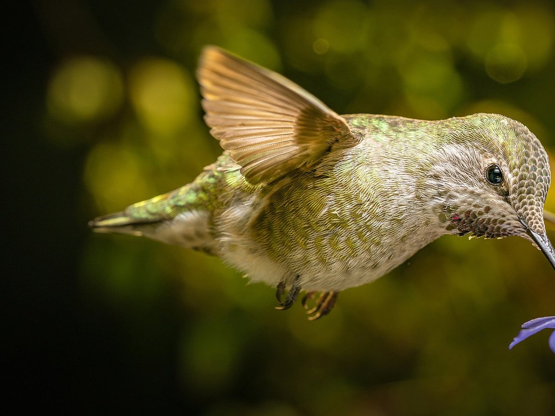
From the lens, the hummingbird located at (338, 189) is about 20.3 cm away.
